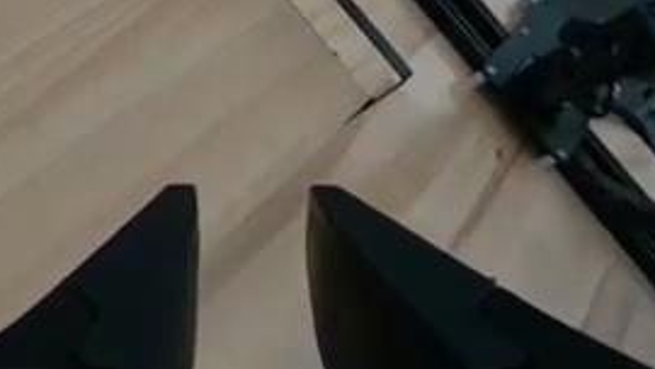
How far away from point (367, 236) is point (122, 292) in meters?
0.03

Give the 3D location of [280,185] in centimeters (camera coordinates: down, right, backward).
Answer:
(0.0, -2.5, -40.7)

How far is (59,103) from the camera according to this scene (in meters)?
0.34

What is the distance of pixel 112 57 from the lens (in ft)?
1.22

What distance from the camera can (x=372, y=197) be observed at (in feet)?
2.19

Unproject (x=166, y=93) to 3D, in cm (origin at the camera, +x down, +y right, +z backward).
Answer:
(-4.5, -8.1, -38.5)

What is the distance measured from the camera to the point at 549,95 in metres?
0.84

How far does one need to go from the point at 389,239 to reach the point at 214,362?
44.4 cm

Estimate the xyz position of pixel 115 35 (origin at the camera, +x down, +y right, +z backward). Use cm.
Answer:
(-7.4, -10.6, -37.9)

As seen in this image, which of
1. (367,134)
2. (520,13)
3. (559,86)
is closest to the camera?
(367,134)

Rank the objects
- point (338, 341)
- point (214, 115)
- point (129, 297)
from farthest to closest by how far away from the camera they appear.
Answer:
point (214, 115), point (338, 341), point (129, 297)

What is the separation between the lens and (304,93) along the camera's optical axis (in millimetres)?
446

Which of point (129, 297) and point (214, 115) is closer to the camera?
point (129, 297)

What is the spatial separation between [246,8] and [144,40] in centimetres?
7.8

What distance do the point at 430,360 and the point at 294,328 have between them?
1.652 feet

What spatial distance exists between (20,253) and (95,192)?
4.6 cm

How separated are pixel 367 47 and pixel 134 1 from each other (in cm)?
15.5

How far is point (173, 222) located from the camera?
0.09 meters

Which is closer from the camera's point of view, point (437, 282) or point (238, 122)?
point (437, 282)

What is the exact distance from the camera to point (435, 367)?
0.231ft

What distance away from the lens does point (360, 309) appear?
0.283 ft

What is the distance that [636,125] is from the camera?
3.305 ft

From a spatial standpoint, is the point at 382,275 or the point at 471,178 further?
the point at 471,178
